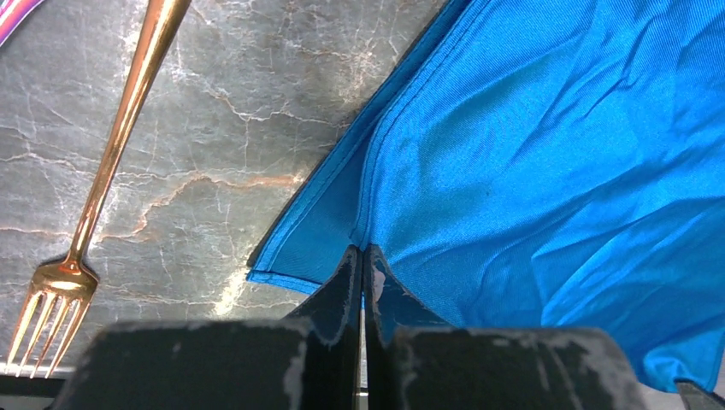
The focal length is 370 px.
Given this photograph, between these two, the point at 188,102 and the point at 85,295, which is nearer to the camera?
the point at 188,102

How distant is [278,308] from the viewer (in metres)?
0.212

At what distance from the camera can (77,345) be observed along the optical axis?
0.193 m

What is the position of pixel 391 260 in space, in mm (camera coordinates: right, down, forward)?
(13, 29, 200)

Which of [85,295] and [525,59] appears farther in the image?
[85,295]

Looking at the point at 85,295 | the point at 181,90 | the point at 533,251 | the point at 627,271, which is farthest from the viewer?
the point at 627,271

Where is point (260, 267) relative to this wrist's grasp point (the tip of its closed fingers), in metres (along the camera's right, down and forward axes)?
(-0.052, 0.012, 0.035)

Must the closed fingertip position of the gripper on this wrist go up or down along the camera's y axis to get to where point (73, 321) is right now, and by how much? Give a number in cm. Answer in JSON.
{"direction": "down", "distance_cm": 3.8}

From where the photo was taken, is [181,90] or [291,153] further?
[291,153]

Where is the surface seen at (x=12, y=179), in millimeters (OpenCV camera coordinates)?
(-130, -10, 134)

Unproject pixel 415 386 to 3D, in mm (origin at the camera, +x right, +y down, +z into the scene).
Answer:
(4, 15, 30)

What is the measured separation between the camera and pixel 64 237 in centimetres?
15.3

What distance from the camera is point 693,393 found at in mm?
370

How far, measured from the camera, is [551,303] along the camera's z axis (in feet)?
0.859

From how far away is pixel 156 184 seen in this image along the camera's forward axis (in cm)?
14.8

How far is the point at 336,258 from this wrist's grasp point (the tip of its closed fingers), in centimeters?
5.1

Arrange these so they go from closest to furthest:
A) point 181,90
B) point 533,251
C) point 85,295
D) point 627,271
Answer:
point 181,90 → point 85,295 → point 533,251 → point 627,271

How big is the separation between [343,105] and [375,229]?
0.063m

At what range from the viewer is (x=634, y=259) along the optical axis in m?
0.258

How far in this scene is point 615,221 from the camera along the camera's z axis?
229 mm

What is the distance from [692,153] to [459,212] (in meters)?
0.142

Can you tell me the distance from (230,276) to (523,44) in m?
0.171

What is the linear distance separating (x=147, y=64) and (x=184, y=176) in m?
0.045

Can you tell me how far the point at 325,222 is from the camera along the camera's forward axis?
18.0 cm

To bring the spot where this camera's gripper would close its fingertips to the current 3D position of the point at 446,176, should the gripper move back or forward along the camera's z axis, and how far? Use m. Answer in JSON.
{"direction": "forward", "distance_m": 0.027}

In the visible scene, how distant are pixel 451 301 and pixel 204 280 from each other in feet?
0.477

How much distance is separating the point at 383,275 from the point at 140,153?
104 millimetres
